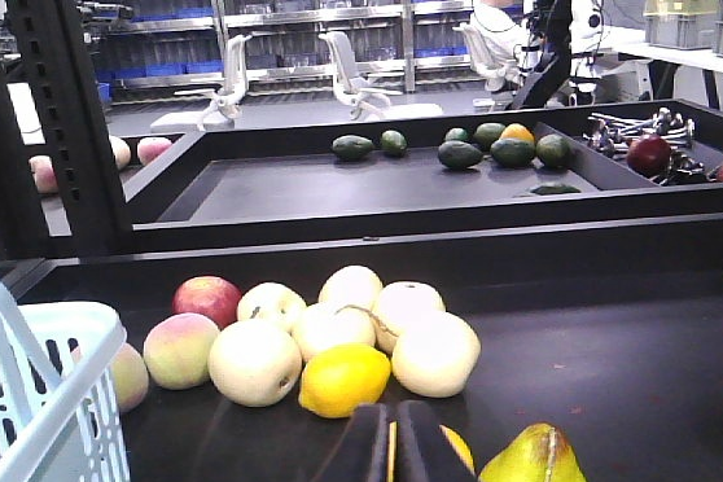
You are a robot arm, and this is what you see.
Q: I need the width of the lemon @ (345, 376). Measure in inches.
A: Something like 3.1 inches.
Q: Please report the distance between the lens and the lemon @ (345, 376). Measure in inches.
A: Depth: 22.6 inches.
